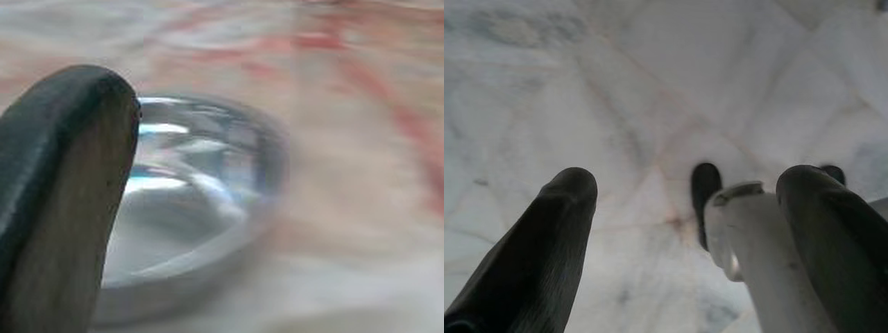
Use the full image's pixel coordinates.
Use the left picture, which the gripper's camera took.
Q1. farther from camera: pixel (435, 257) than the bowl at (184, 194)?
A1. No.

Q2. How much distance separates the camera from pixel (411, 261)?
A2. 26.2 cm.

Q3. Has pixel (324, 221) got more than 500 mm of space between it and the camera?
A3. No.

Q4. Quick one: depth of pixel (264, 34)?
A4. 54.0 cm.

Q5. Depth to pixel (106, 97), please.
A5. 9.0 cm.

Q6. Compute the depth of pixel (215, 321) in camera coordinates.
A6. 24.2 cm.

